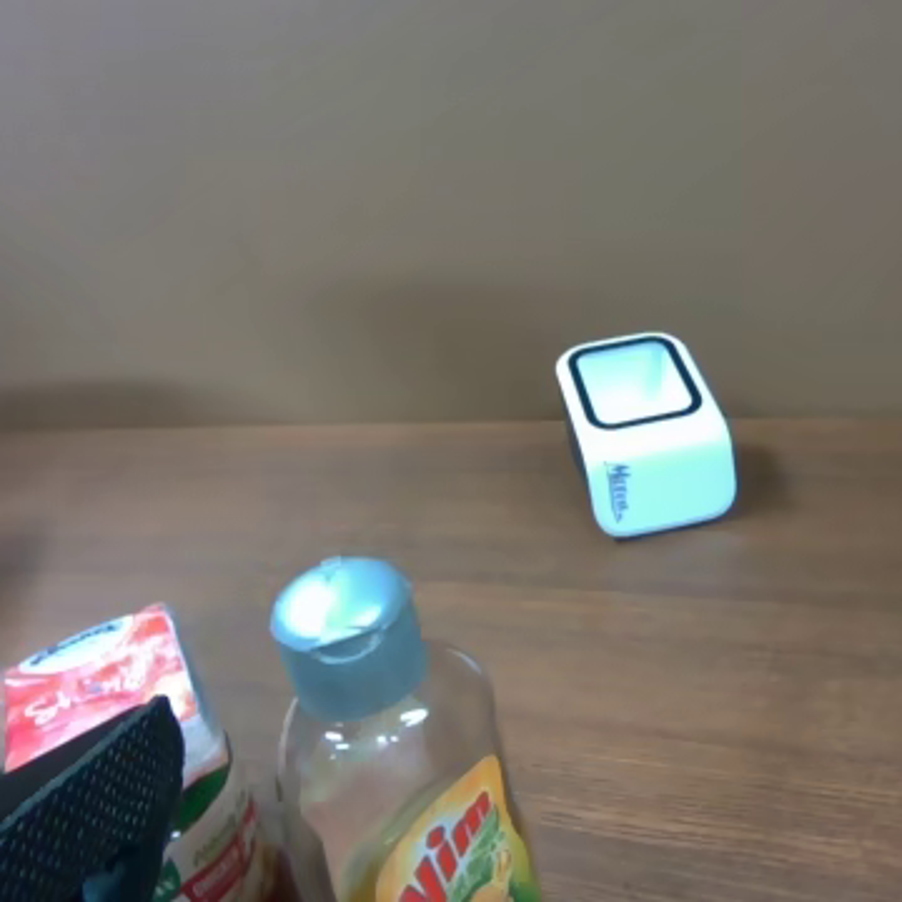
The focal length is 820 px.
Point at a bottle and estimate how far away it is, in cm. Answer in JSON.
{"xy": [407, 828], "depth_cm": 18.7}
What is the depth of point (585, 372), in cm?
53.7
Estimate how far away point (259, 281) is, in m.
0.699
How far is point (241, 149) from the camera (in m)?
0.644
